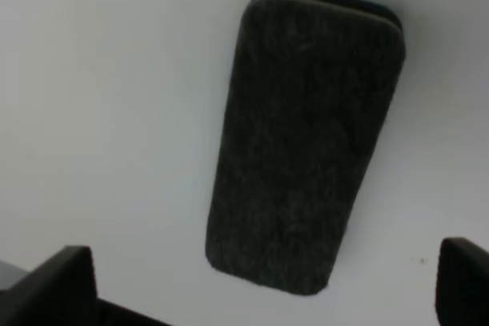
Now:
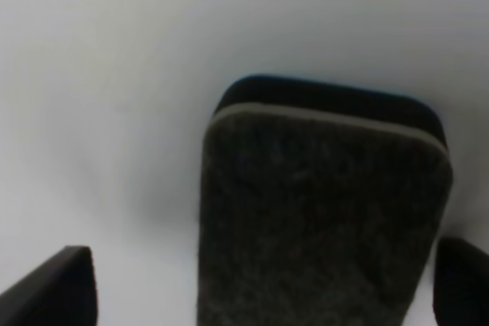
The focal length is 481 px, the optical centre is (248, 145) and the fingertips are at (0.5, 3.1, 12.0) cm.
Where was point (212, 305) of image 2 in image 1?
[230, 157]
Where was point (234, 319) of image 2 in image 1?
[245, 171]
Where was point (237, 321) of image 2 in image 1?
[246, 172]
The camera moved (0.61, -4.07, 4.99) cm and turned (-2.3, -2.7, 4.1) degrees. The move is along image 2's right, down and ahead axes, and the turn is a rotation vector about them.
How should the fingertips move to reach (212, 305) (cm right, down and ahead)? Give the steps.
Same point in image 1: (230, 157)
Lens distortion: small
With the camera's turn undone = (230, 157) rotated by (2.3, 2.7, -4.1) degrees = (253, 138)
Shift in y = 138 − 305 = -167 px
Pixels from centre = 138 − 145 = -7 px
Depth = (focal length × move down − pixels from centre × move ahead) ÷ shift = (481 × (-4.07) − (-7) × 4.99) ÷ (-167) = (-1957.67 − (-34.93)) ÷ (-167) = -1922.74 ÷ (-167) = 11.5 cm
Right of the camera = (x − centre x) × depth ÷ focal length = (212 − 248) × 11.5 ÷ 481 = -0.9 cm
Down from the camera = (y − centre y) × depth ÷ focal length = (305 − 145) × 11.5 ÷ 481 = 3.8 cm
From the fingertips = (right, down, depth) − fingertips = (-0.9, 3.8, 11.5) − (0.5, 3.1, 12.0) = (-1.4, 0.7, -0.5) cm
Between the fingers? yes
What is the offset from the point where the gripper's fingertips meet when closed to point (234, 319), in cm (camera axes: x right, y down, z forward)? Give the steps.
Same point in image 1: (245, 171)
Lens distortion: small
With the camera's turn undone = (245, 171) rotated by (2.3, 2.7, -4.1) degrees = (269, 151)
Shift in y = 151 − 319 = -168 px
Pixels from centre = 151 − 145 = 6 px
Depth = (focal length × move down − pixels from centre × move ahead) ÷ shift = (481 × (-4.07) − 6 × 4.99) ÷ (-168) = (-1957.67 − 29.94) ÷ (-168) = -1987.61 ÷ (-168) = 11.8 cm
Right of the camera = (x − centre x) × depth ÷ focal length = (234 − 248) × 11.8 ÷ 481 = -0.3 cm
Down from the camera = (y − centre y) × depth ÷ focal length = (319 − 145) × 11.8 ÷ 481 = 4.3 cm
From the fingertips = (right, down, depth) − fingertips = (-0.3, 4.3, 11.8) − (0.5, 3.1, 12.0) = (-0.8, 1.2, -0.2) cm
Between the fingers? maybe
